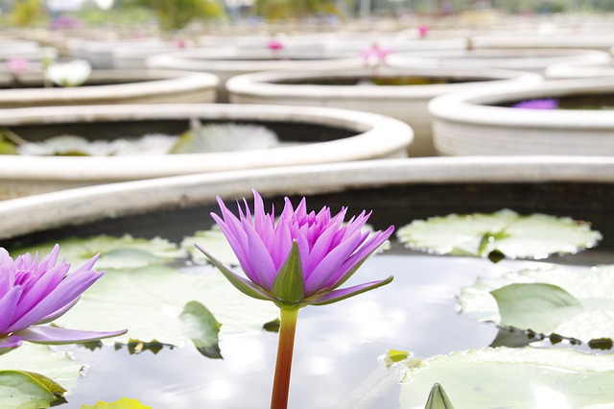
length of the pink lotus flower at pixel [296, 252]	11 cm
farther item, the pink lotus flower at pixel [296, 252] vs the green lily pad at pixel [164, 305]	the green lily pad
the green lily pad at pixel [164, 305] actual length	19 cm
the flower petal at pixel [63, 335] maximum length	6 cm
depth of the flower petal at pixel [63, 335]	64 cm
